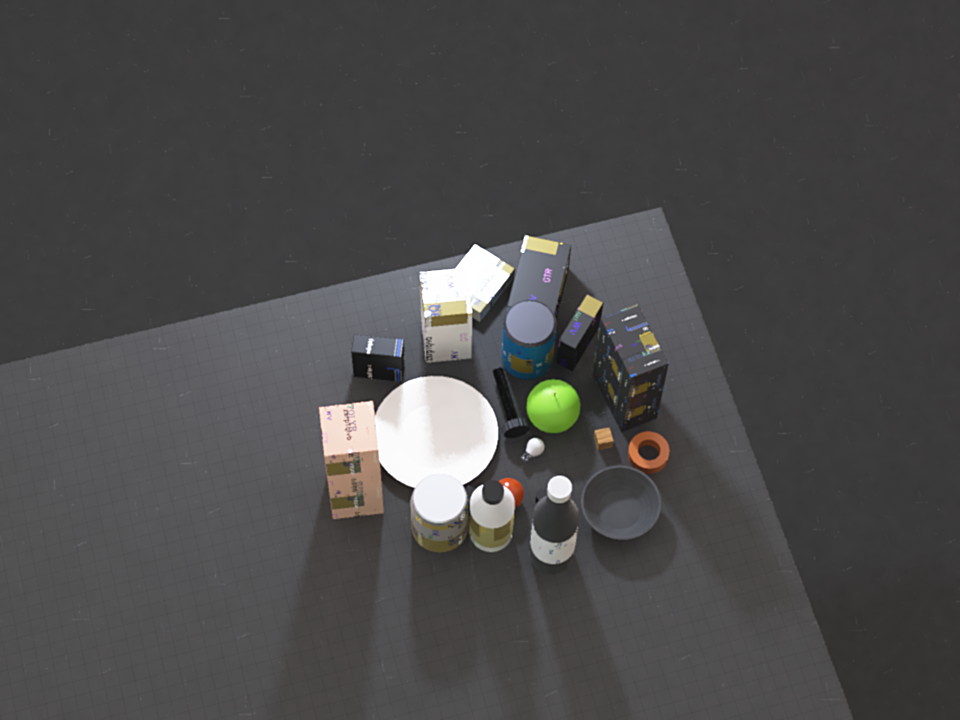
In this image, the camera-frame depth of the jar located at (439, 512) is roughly 2.6 m.
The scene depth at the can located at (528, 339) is 2.8 m.
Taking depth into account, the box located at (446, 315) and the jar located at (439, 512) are 0.3 m apart.
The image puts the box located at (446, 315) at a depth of 2.7 m.
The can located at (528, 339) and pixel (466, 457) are 0.2 m apart.
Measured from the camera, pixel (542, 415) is 2.8 m away.
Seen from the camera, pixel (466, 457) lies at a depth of 2.8 m.
